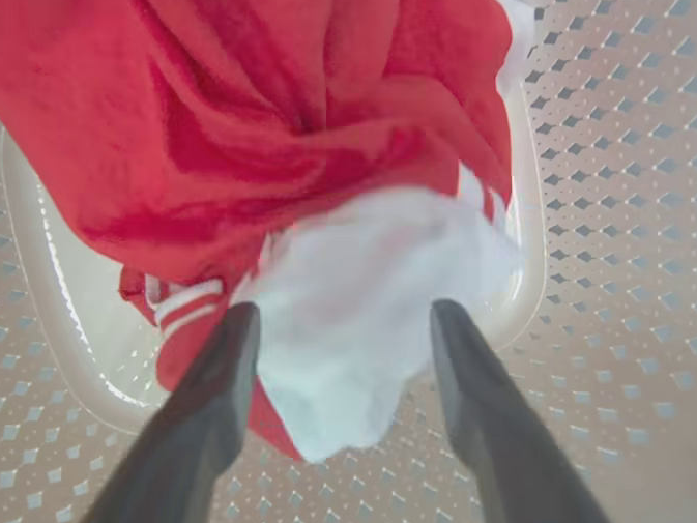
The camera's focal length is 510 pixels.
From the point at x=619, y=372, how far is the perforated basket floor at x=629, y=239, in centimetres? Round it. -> 6 centimetres
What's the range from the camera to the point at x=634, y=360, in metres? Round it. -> 0.21 metres
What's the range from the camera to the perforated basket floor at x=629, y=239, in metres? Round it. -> 0.23 metres
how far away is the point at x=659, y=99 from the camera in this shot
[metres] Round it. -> 0.20 metres
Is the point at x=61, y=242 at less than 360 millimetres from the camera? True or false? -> true
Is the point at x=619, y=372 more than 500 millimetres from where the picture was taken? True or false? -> false
